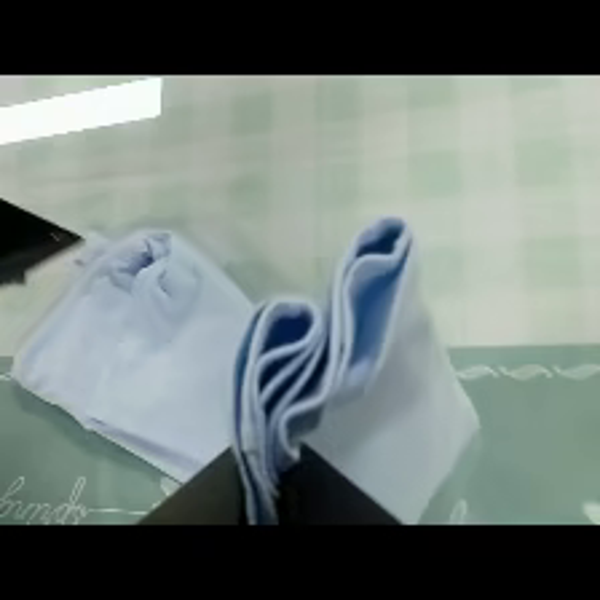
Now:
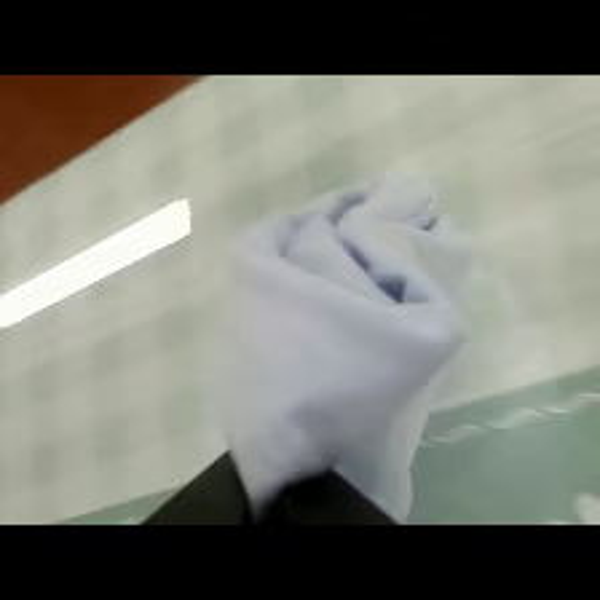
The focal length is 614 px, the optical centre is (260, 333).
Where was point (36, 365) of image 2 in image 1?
[88, 202]
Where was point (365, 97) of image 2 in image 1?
out of view
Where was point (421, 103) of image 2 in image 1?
out of view
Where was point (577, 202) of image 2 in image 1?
out of view
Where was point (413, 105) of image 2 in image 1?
out of view
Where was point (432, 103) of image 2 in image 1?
out of view
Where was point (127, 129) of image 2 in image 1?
out of view
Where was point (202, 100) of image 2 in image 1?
out of view
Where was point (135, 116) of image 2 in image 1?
out of view
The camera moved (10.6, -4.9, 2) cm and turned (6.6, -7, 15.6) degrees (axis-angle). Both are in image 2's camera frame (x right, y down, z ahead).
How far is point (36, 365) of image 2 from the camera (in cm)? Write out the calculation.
Same point in image 1: (88, 202)
Lens distortion: small
With the camera's turn undone = (88, 202) rotated by (-6.6, 7, -15.6) degrees = (149, 315)
Shift in x = 149 - 36 = 113 px
Pixels from centre = 149 - 260 = -111 px
Depth = (focal length × move right - pixels from centre × move ahead) / shift = (614 × 10.6 - (-111) × 2) / 113 = (6508.4 - (-222)) / 113 = 6730.4 / 113 = 59.6 cm
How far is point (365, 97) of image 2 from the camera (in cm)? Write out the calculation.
Same point in image 1: out of view, so can't triangulate
Estimated depth ≈ 47.5 cm
